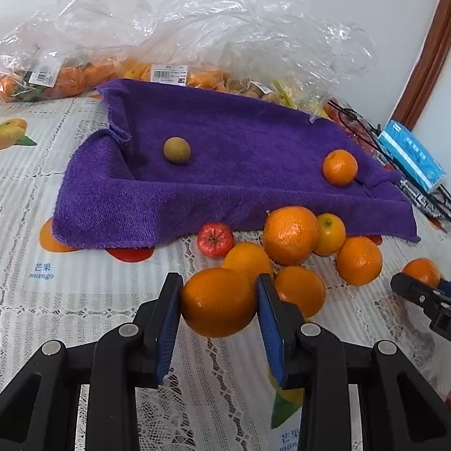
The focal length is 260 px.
Prompt: Suppose the orange near (219, 297) gets packed so it sits right over the blue tissue pack. In the photo, does the orange near (219, 297) move right or left?
Response: right

Prompt: If the small red fruit near (214, 238) were picked up and set down right beside the blue tissue pack, would it have moved mostly toward the camera or away from the camera?
Response: away from the camera

Prompt: Which way should I push the blue tissue pack to get it farther from the small red fruit near (214, 238): right or left, from the camera's view?
Response: right

Prompt: With view-space z negative in front of the camera, would the orange near (219, 297) or the blue tissue pack have a z of smaller magnitude? Answer the blue tissue pack or the orange near (219, 297).
Response: the orange

